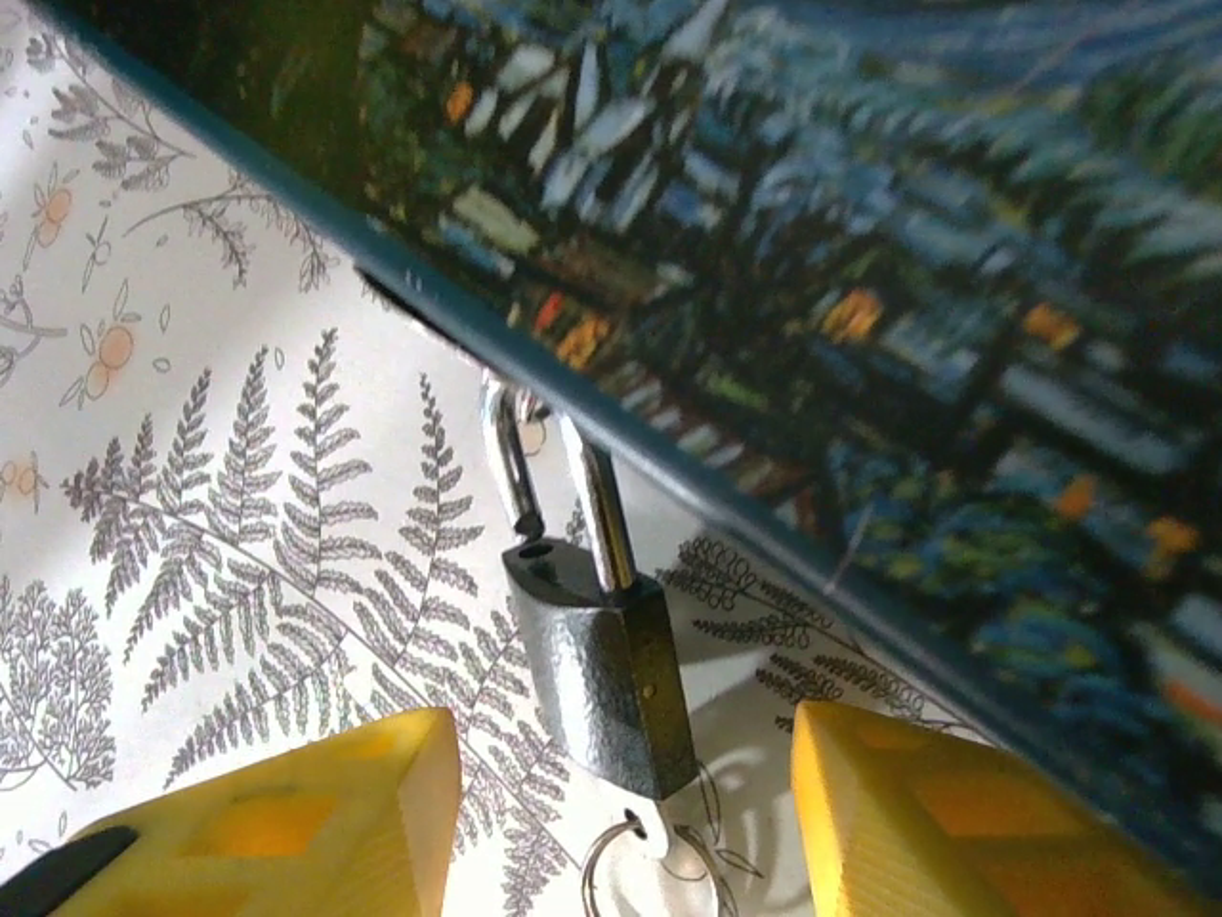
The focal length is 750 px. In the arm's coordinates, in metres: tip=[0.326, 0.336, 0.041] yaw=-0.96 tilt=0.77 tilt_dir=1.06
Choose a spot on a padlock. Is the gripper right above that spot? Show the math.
Padlock: at (608, 684)
Where the gripper would land: (640, 737)
Gap right in the picture ≈ -0.003 m
Gap up in the picture ≈ 0.007 m
Picture right, in the arm's axes = (cos(yaw), sin(yaw)) = (cos(-0.96), sin(-0.96)) = (0.574, -0.819)
Picture up, in the arm's axes = (-sin(yaw), cos(yaw)) = (0.819, 0.574)
Move = gap right × picture right + gap up × picture up = -0.003 × (0.574, -0.819) + 0.007 × (0.819, 0.574) = (0.004, 0.006) m
New position = tip + move = (0.326, 0.336) + (0.004, 0.006) = (0.330, 0.342) m
Distance to move = √(0.004² + 0.006²) = 0.007 m
Lined up (within 0.02 m)? 0.007 < 0.02, so yes
